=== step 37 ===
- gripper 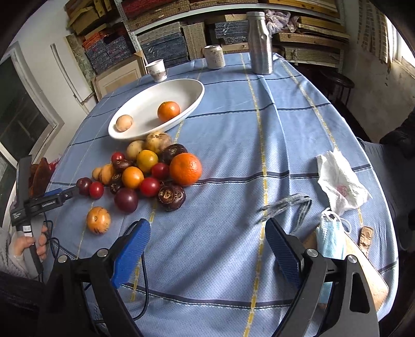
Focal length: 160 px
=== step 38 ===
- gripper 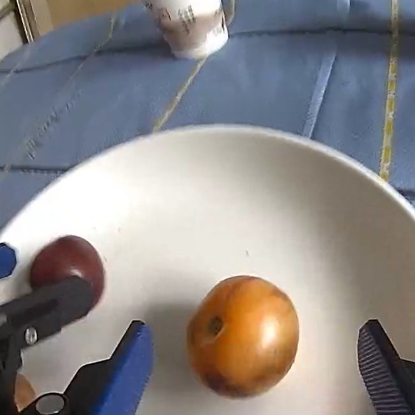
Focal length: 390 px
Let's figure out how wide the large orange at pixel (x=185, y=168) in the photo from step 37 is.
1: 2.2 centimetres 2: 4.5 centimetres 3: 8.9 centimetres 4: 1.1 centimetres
2: 4.5 centimetres
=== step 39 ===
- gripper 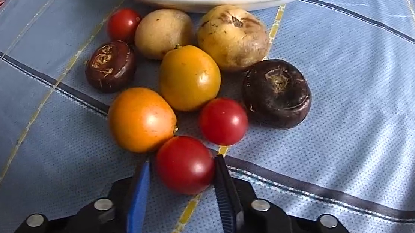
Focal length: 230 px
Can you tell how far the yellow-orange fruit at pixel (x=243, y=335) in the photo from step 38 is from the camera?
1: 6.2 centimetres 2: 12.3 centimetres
2: 12.3 centimetres
